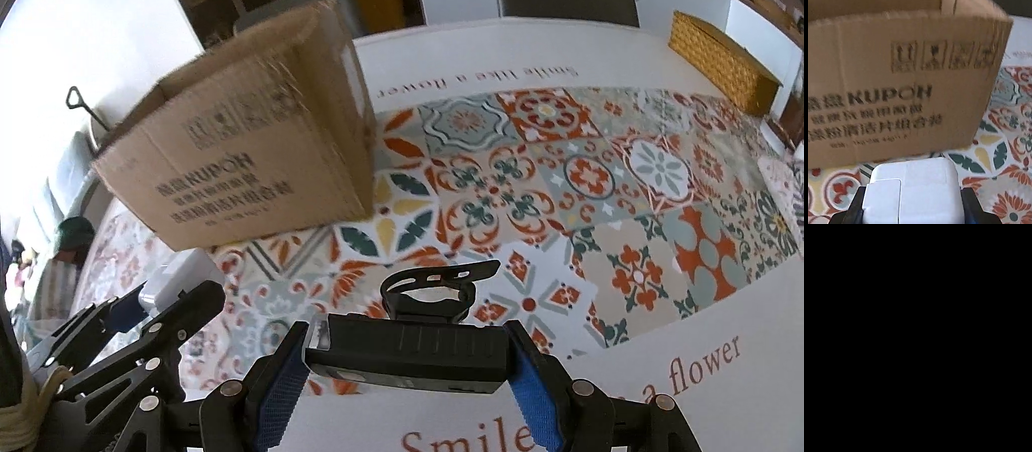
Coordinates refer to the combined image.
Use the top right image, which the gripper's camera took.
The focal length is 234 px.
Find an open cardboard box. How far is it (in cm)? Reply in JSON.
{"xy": [857, 89], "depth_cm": 16.2}
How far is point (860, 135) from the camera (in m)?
0.199
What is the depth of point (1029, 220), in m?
0.206
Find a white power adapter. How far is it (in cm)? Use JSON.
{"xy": [916, 210], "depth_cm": 8.9}
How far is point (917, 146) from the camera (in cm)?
23.4
